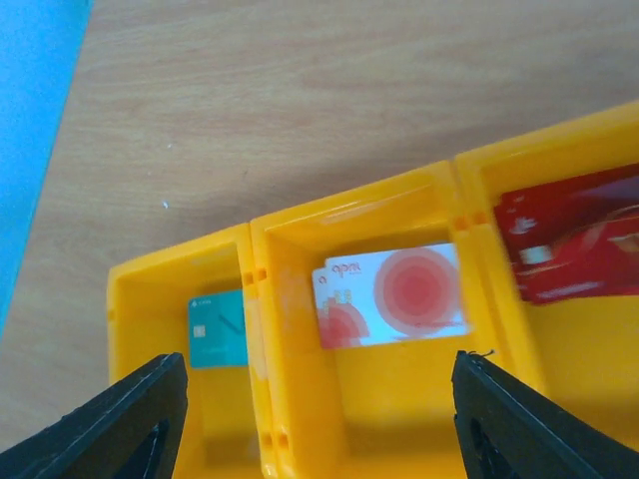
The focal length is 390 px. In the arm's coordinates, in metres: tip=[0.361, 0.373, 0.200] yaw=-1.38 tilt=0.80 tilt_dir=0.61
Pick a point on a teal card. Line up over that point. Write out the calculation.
Teal card: pixel (216, 314)
Where the gripper would land: (427, 353)
Gap right in the image ~ -0.154 m
Gap up in the image ~ 0.028 m
Image right, in the arm's axes = (cos(yaw), sin(yaw)) = (cos(-1.38), sin(-1.38)) = (0.190, -0.982)
Image up, in the arm's axes = (-sin(yaw), cos(yaw)) = (0.982, 0.190)
Move = gap right * image right + gap up * image up = -0.154 * (0.190, -0.982) + 0.028 * (0.982, 0.190) = (-0.002, 0.157) m
New position = tip + move = (0.361, 0.373) + (-0.002, 0.157) = (0.359, 0.530) m
Distance to move = sqrt((-0.002)**2 + 0.157**2) = 0.157 m
Lined up already (within 0.02 m)? 0.157 >= 0.02, so no
